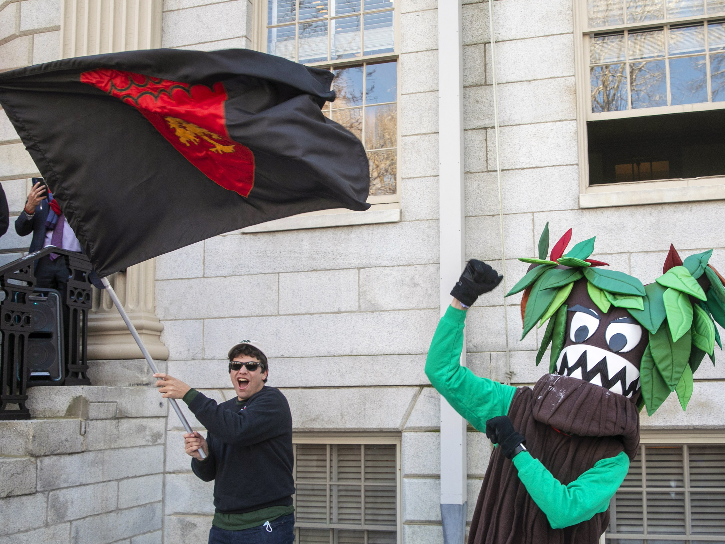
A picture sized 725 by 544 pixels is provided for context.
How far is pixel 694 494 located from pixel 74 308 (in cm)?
463

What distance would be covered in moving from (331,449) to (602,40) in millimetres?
3756

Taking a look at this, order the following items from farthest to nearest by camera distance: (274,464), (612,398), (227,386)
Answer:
(227,386) > (274,464) > (612,398)

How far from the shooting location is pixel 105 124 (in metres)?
3.67

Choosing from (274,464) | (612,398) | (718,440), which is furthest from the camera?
(718,440)

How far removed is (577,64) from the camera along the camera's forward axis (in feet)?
18.0

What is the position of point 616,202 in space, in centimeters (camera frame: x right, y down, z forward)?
(179, -49, 517)

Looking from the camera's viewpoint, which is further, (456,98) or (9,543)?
(456,98)

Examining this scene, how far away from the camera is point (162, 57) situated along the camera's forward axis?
3.36m

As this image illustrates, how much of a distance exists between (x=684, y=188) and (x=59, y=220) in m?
4.68

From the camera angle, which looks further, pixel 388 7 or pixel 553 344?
pixel 388 7

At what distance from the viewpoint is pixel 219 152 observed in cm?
371

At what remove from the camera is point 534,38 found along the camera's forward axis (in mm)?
5569

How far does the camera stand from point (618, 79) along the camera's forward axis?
5532 mm

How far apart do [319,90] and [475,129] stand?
232cm

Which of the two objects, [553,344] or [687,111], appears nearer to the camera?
[553,344]

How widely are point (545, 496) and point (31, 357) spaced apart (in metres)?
3.97

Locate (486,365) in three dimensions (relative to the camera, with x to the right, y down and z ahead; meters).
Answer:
(0.89, 0.67, 5.30)

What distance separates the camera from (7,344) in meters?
4.87

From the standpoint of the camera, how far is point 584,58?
555cm

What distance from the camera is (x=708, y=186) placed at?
5074mm

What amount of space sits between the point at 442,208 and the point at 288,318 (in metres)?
1.50

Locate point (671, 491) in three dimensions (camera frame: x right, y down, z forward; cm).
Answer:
(213, 152, 506)
